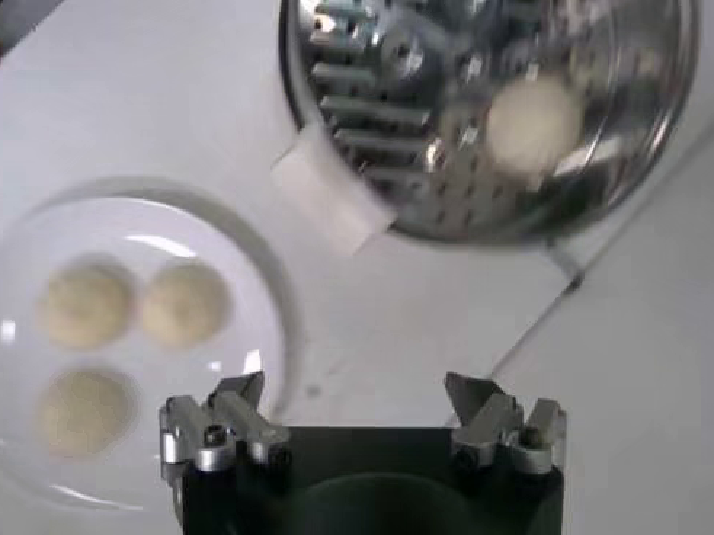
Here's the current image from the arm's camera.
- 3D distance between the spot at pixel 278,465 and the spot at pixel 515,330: 45.6 cm
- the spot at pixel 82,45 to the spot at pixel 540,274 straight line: 52.8 cm
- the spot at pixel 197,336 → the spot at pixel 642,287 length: 47.8 cm
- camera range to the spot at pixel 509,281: 54.6 cm
